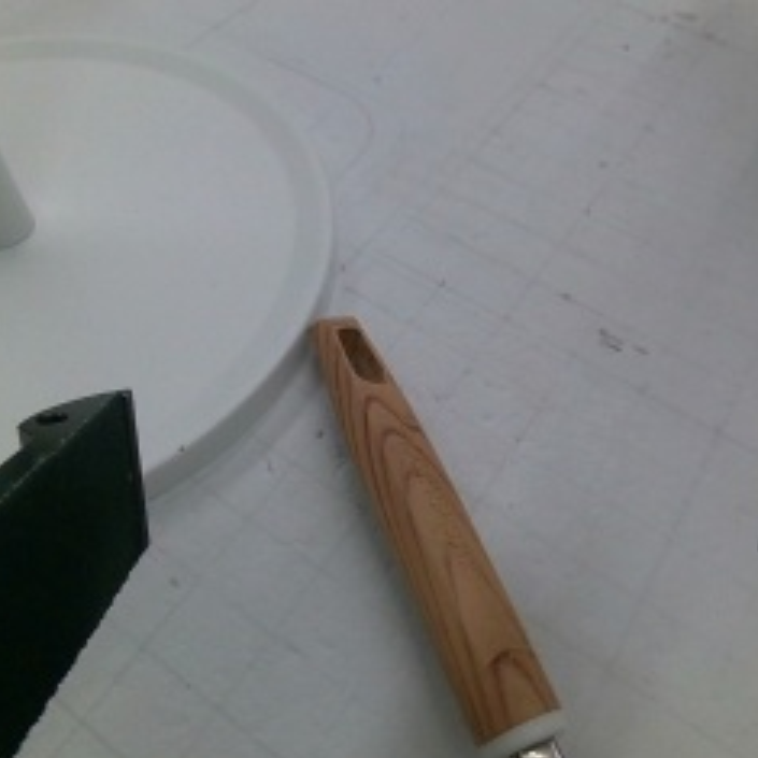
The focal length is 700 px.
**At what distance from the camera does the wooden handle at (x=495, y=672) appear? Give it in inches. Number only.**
5.7

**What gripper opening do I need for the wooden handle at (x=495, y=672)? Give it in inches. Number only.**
0.7

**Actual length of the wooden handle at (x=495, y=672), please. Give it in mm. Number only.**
115

